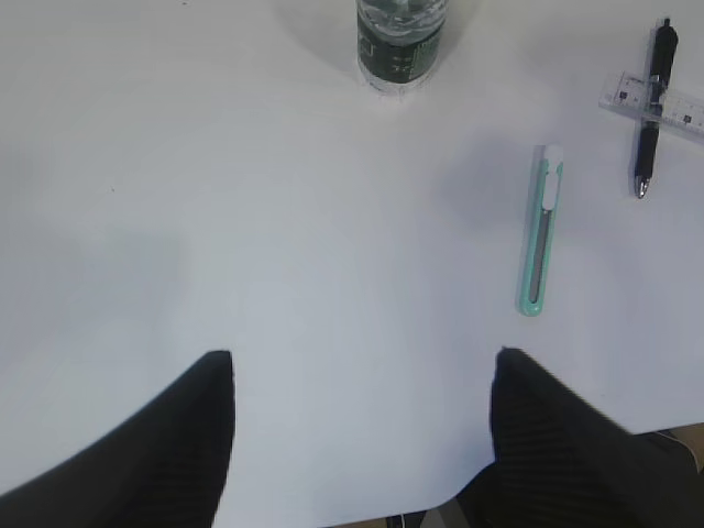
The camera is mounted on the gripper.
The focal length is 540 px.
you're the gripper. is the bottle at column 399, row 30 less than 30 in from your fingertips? Yes
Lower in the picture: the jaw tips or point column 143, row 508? Point column 143, row 508
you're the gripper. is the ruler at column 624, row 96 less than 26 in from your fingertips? Yes
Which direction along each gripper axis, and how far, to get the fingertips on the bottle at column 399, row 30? Right 1.0 in, up 3.0 in and forward 10.3 in
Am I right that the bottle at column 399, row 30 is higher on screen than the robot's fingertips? Yes
